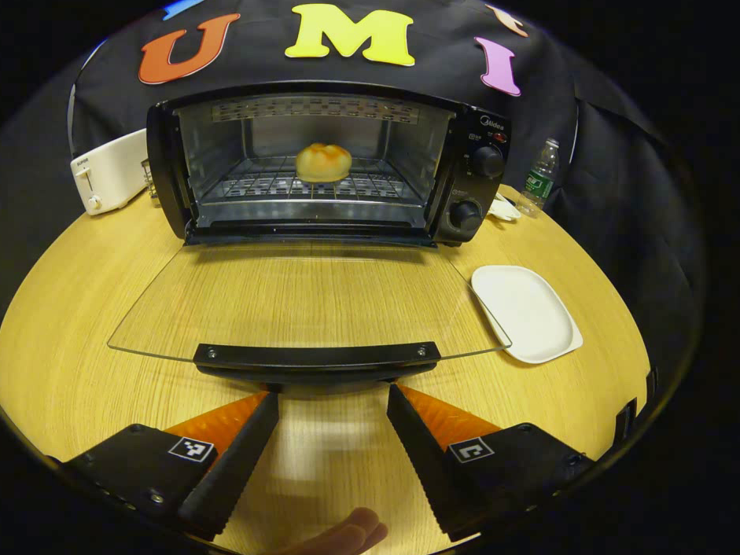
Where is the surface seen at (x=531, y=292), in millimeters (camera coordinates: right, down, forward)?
(187, 18, 245)

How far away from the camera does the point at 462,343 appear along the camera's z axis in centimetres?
19.0

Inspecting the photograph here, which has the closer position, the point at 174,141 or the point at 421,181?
the point at 174,141

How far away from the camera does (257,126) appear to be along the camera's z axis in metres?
0.284

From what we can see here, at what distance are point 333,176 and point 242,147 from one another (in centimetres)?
19.1

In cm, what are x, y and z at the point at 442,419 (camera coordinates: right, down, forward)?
(3.7, 7.6, 9.9)

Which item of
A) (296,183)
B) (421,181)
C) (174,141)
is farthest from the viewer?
(296,183)

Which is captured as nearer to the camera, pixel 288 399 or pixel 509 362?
pixel 288 399

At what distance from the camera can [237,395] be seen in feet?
0.432

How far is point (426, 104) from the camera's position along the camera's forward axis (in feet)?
0.504

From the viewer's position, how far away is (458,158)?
187 millimetres

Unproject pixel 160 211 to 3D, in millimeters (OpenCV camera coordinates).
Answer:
(-314, -121, 273)

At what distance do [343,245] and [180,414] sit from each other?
0.228 m

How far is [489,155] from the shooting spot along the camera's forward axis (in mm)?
173

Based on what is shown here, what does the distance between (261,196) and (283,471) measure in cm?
28.7

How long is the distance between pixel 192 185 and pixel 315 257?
0.156 meters

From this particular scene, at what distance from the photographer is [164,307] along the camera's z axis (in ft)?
0.541

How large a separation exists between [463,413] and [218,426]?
11.9 centimetres

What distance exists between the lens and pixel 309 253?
0.243 meters

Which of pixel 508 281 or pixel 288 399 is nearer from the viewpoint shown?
pixel 288 399

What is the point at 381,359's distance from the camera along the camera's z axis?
0.122 meters

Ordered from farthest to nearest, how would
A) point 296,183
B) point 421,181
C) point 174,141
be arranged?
point 296,183, point 421,181, point 174,141

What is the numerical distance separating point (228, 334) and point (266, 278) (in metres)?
0.069
